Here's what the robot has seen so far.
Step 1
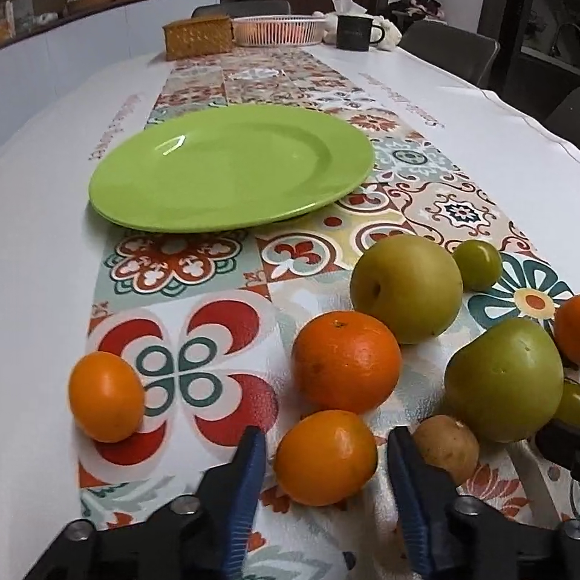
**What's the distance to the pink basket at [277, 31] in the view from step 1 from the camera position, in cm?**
about 66.2 cm

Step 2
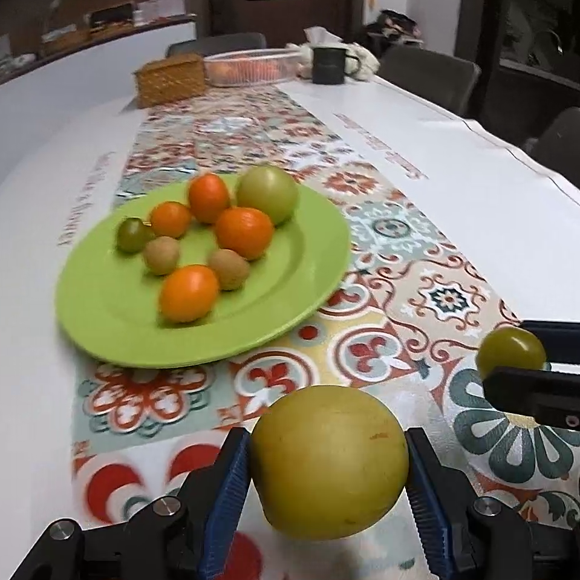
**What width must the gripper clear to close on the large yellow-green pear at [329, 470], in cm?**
about 4.6 cm

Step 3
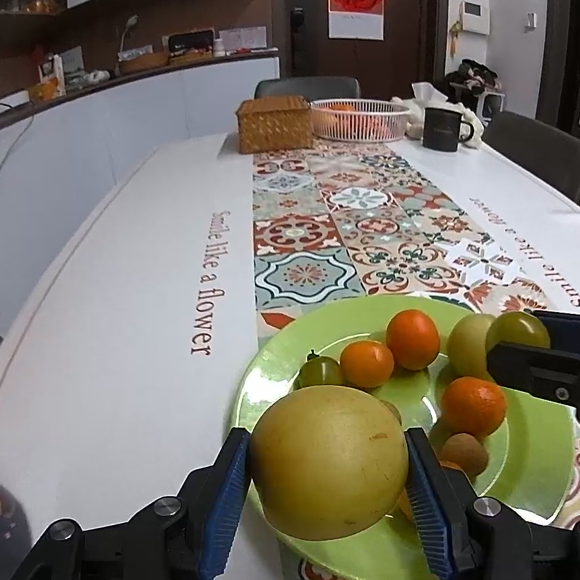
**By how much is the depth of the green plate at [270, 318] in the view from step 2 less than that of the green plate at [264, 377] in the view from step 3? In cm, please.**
3.5 cm

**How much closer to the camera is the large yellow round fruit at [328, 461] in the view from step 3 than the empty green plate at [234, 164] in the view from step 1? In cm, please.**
16.8 cm

